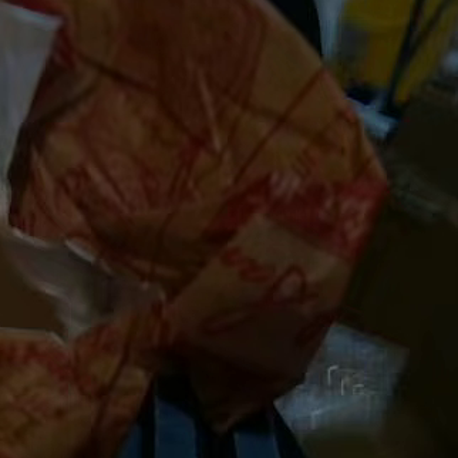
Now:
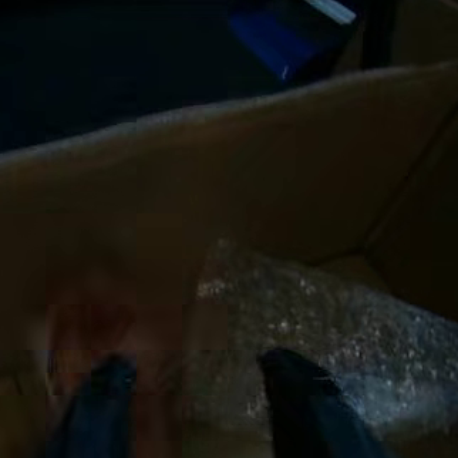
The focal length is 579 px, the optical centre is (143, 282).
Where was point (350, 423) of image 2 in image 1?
on the gripper
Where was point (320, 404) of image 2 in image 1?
on the gripper
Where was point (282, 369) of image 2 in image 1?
on the gripper
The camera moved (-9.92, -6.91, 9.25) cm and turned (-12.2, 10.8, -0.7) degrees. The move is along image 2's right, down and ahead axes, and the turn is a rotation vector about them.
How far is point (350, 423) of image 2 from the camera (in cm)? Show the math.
Same point in image 1: it moves with the camera, so can't triangulate
Depth by eye ≈ 8.1 cm
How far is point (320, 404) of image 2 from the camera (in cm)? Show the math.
Same point in image 1: it moves with the camera, so can't triangulate
Depth by eye ≈ 8.4 cm
